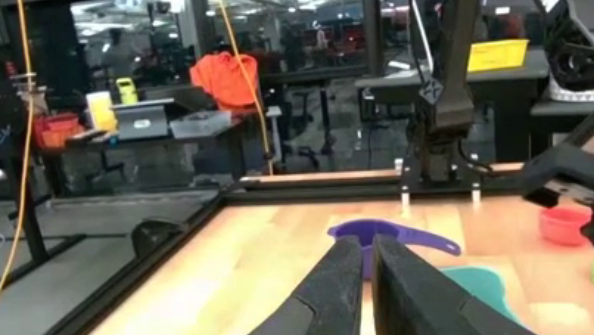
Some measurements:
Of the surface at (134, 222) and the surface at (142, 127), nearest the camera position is the surface at (142, 127).
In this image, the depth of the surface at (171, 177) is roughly 3.8 meters.
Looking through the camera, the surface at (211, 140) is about 2.2 meters away.
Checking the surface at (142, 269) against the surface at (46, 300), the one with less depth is the surface at (142, 269).
